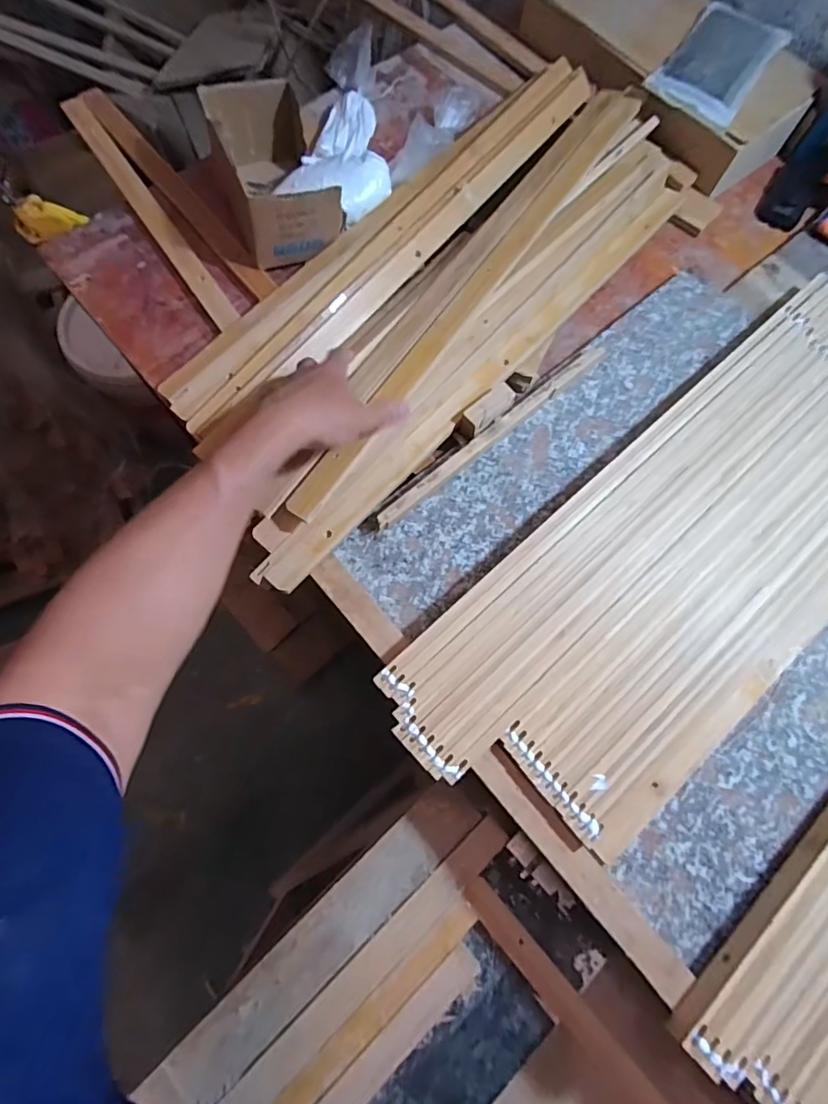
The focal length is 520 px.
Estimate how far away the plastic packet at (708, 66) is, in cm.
64.7
